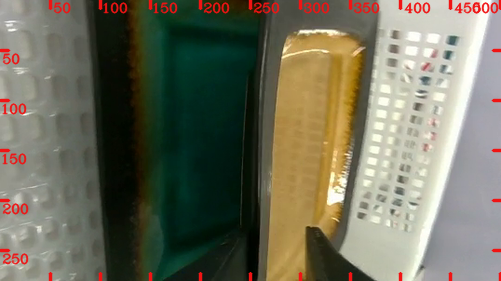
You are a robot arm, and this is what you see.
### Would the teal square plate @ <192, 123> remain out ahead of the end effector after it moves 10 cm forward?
no

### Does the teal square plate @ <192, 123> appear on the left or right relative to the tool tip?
left

